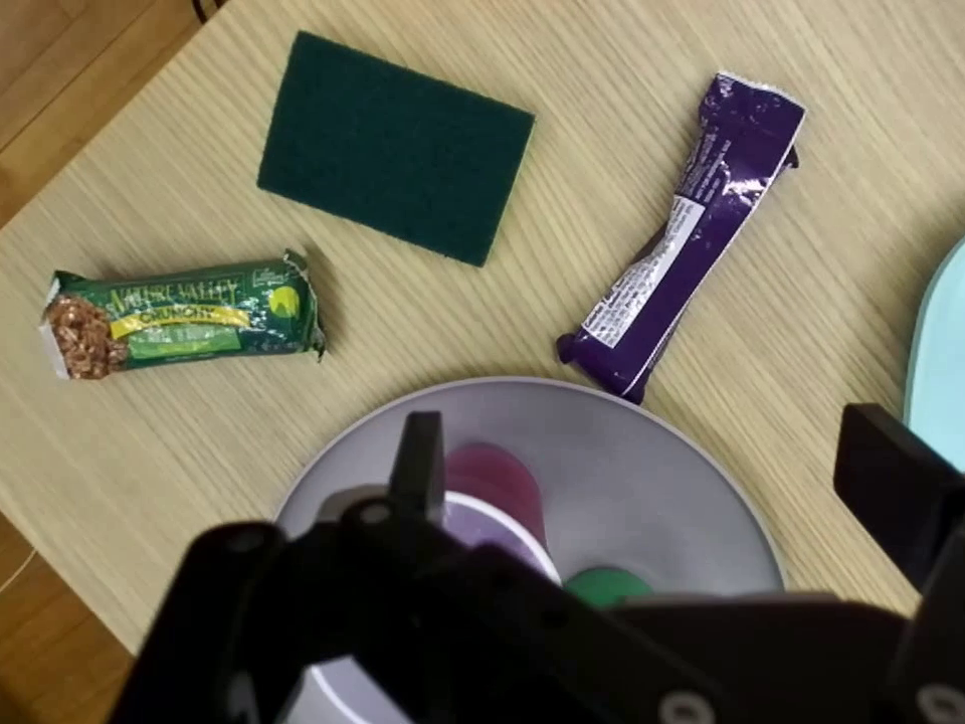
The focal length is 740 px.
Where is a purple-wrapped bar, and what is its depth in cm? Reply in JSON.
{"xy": [708, 222], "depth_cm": 29.8}
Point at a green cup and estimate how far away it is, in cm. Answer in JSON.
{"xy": [606, 587], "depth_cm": 35.4}
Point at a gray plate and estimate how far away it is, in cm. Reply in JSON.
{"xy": [628, 473], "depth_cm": 34.7}
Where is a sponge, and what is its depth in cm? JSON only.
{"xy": [397, 150], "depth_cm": 31.9}
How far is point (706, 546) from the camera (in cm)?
34.9
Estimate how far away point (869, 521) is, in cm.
14.9
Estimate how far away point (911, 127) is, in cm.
31.5
